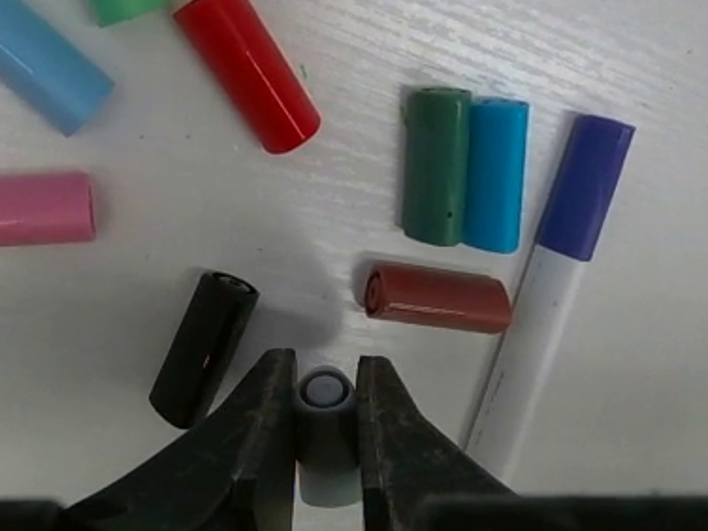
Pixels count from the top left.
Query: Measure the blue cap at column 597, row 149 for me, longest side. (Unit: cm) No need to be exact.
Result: approx. 3 cm
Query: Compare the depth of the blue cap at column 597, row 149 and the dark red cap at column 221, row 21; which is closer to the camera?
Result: the dark red cap
